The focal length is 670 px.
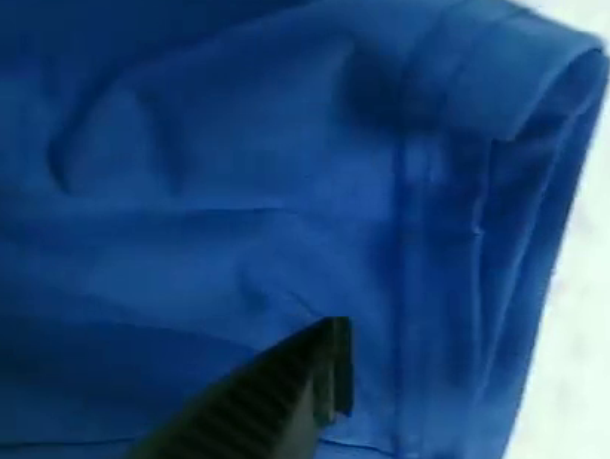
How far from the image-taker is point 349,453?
176 mm

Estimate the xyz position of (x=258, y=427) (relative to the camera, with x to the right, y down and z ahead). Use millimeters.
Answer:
(-7, 29, 100)

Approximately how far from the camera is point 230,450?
0.095m

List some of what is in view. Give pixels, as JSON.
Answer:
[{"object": "blue shirt", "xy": [196, 186]}]

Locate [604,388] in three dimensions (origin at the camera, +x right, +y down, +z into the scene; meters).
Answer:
(0.081, 0.043, 0.172)

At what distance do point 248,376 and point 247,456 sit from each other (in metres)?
0.019

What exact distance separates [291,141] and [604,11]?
0.075 metres

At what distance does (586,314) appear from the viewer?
166 millimetres

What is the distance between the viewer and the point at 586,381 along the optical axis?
17.2 cm

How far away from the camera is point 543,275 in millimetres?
159

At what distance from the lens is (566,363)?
172 mm

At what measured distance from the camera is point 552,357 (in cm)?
17.2

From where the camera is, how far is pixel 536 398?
0.579 feet
